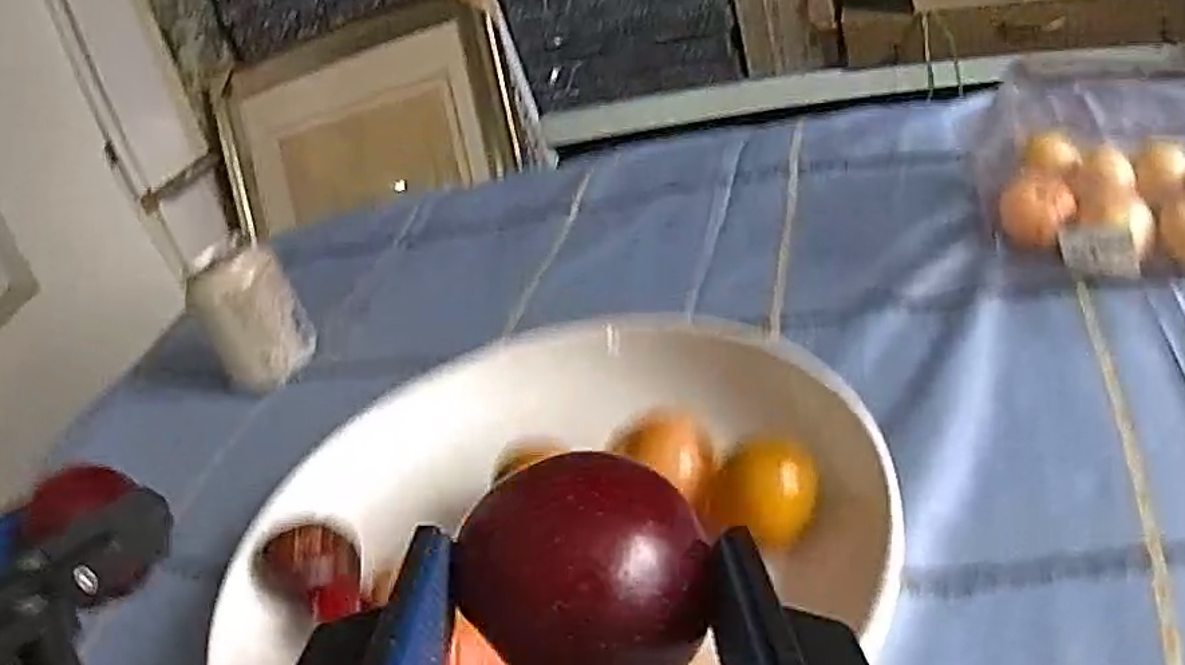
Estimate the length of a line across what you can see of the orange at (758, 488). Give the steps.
Actual size ~ 3.6 cm
Edge pixels: (716, 475), (815, 507)
Size in the image = sqrt((815 - 716)**2 + (507 - 475)**2) = 104 px
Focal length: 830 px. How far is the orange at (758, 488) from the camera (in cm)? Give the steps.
Depth = focal length * actual size / size in the image = 830 * 3.6 / 104 = 28.7 cm
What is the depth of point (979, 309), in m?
0.35
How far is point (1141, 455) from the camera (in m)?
0.25
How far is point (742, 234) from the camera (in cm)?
47.9
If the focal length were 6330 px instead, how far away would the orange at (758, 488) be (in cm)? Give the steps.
Depth = focal length * actual size / size in the image = 6330 * 3.6 / 104 = 219.1 cm
